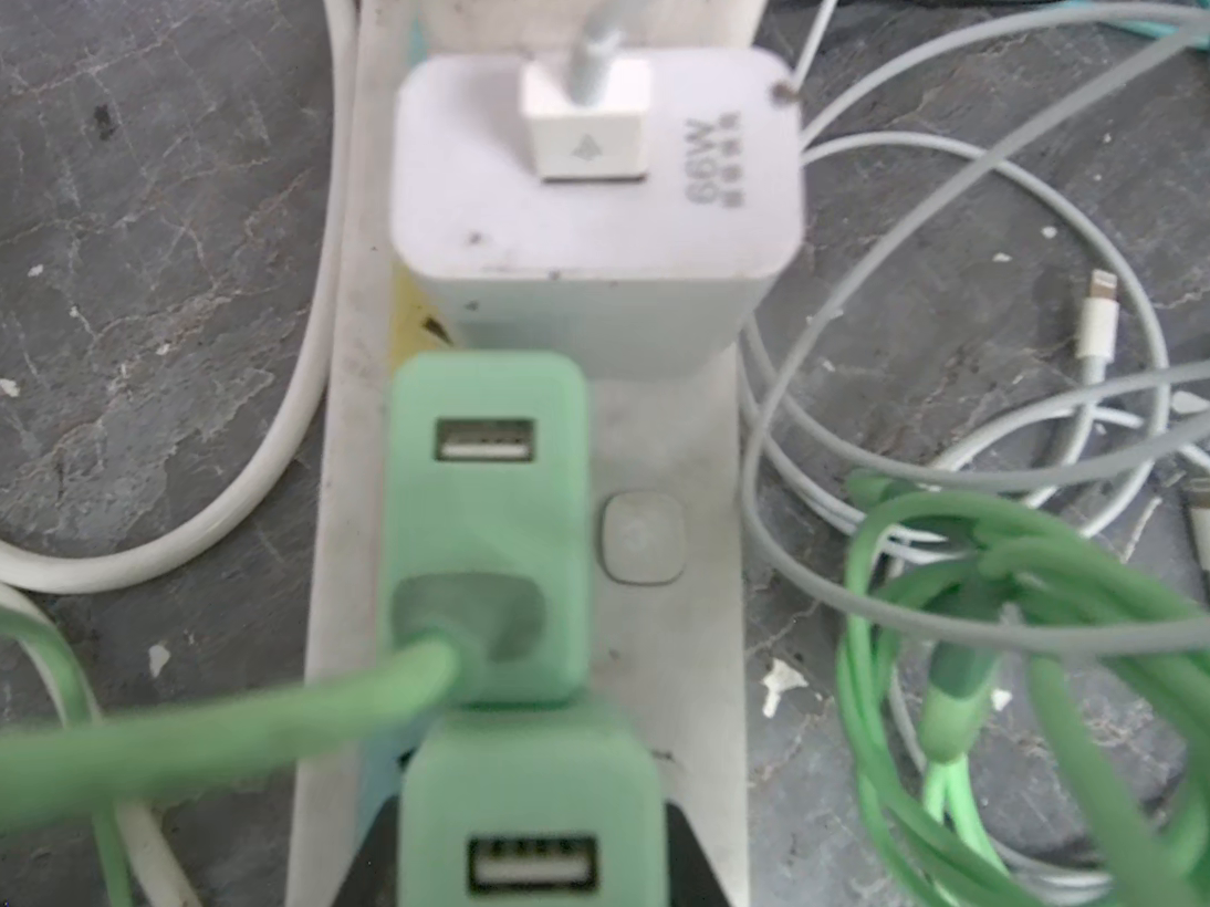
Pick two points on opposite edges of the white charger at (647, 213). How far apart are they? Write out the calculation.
Real span ≈ 5.0 cm
Opposite edges: (390, 219), (803, 210)
Span in the image = √((803 − 390)² + (219 − 210)²) = 413 px
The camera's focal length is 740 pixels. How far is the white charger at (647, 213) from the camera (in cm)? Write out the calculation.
Distance from the camera = focal length × real span / span in the image = 740 × 5.0 / 413 = 9.0 cm
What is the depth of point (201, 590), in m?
0.163
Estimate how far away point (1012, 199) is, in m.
0.178
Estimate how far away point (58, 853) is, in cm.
15.3
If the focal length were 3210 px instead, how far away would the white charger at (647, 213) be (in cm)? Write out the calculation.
Distance from the camera = focal length × real span / span in the image = 3210 × 5.0 / 413 = 38.9 cm
